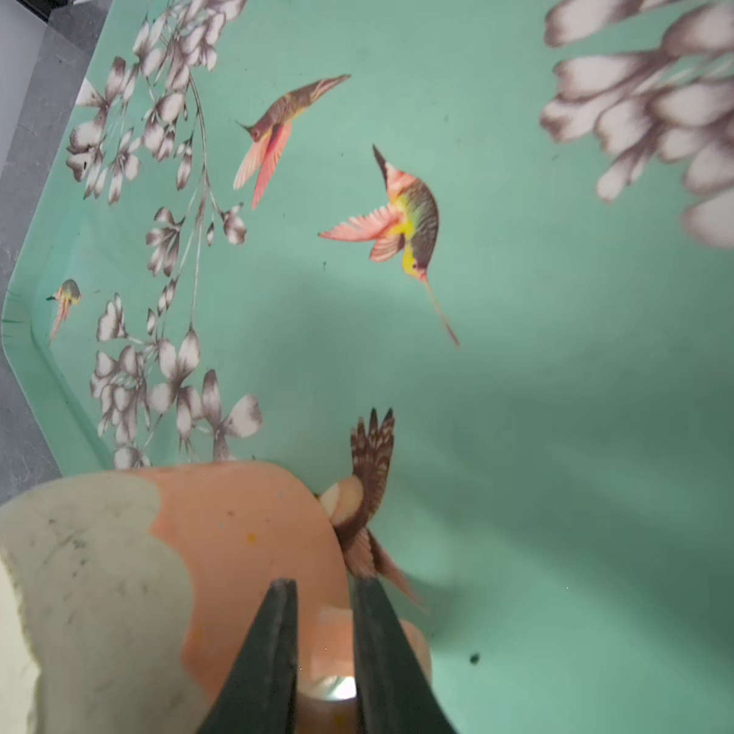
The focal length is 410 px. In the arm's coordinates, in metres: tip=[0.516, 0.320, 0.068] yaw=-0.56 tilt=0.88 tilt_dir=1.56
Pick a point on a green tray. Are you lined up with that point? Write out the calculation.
Green tray: at (648, 521)
Spot straight below the gripper: (405, 564)
Offset right in the image ≈ 0.066 m
Offset up in the image ≈ 0.017 m
Image right, in the arm's axes = (cos(yaw), sin(yaw)) = (cos(-0.56), sin(-0.56)) = (0.847, -0.531)
Image up, in the arm's axes = (-sin(yaw), cos(yaw)) = (0.531, 0.847)
Move = offset right × image right + offset up × image up = 0.066 × (0.847, -0.531) + 0.017 × (0.531, 0.847) = (0.065, -0.021) m
New position = tip + move = (0.516, 0.320) + (0.065, -0.021) = (0.581, 0.299) m
Length of the move = √(0.065² + (-0.021)²) = 0.068 m
Lined up (within 0.02 m)? 0.068 ≥ 0.02, so no
